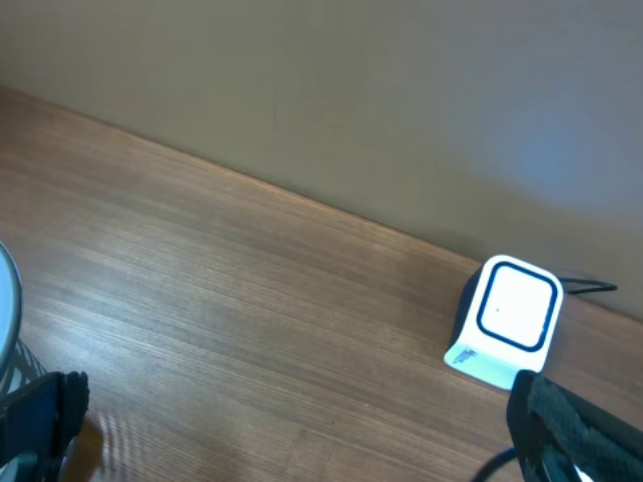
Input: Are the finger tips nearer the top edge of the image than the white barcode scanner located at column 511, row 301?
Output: No.
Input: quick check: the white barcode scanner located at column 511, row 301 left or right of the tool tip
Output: Right.
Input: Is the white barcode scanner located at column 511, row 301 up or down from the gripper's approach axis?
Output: Down.
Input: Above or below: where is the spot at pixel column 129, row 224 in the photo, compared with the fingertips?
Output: Above.
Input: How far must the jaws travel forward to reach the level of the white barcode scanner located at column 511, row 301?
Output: 319 mm.
